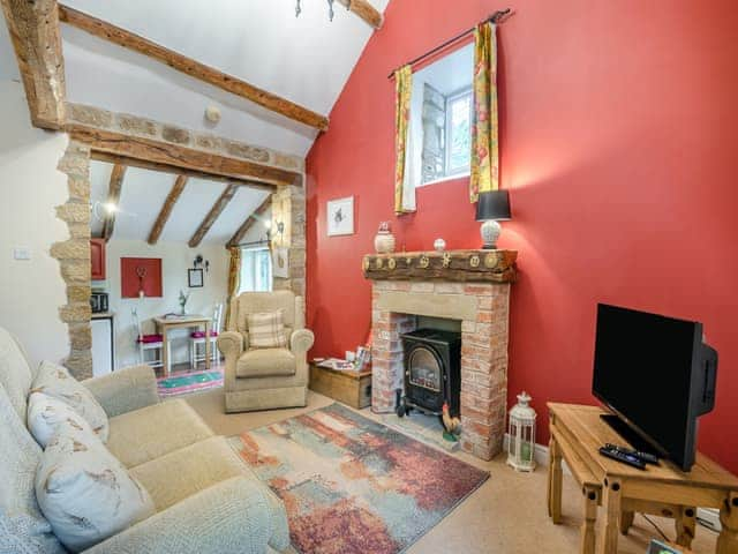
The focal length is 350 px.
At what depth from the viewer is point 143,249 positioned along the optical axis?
5742mm

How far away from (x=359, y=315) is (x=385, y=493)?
6.26 ft

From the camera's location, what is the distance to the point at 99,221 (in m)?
5.06

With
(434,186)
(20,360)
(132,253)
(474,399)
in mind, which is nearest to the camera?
(20,360)

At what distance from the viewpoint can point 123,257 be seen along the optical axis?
5566mm

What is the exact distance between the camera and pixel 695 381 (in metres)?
1.19

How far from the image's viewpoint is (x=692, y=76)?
179cm

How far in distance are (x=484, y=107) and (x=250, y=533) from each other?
2.67 meters

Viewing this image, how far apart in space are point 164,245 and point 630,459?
21.5ft

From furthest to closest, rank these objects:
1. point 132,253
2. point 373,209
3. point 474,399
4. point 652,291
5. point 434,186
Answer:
1. point 132,253
2. point 373,209
3. point 434,186
4. point 474,399
5. point 652,291

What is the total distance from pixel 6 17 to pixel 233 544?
7.78ft

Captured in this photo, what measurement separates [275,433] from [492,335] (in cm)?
179

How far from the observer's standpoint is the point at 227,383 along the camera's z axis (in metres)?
3.11

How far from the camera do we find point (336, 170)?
392cm

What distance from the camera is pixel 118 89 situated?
2973 mm

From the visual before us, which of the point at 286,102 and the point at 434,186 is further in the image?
the point at 286,102

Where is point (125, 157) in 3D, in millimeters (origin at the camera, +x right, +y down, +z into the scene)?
(-2292, -1121, 3279)

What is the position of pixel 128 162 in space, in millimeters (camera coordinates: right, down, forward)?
(-2376, -1134, 3449)

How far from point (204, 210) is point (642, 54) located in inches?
218

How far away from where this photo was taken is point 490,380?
2.36m

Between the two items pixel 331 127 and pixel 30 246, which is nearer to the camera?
pixel 30 246

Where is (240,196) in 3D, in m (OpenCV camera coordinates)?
(-2.06, -1.28, 5.59)

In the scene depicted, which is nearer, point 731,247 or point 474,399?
point 731,247
